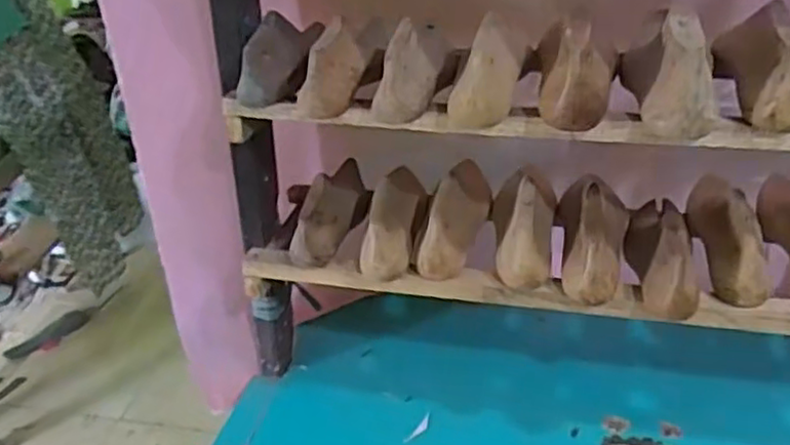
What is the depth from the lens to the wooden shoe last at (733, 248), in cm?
77.2
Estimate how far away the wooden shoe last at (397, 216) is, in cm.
86.0
